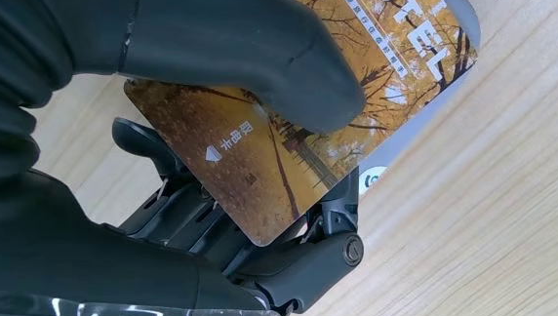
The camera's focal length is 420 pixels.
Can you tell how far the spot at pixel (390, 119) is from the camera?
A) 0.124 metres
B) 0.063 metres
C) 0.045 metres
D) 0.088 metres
A
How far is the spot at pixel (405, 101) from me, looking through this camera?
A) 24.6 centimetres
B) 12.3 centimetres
B
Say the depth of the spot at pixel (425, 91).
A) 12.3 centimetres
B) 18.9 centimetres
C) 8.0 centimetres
A
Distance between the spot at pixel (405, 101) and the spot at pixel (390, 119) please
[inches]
0.3 inches.
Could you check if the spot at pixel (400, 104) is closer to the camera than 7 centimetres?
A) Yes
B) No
B
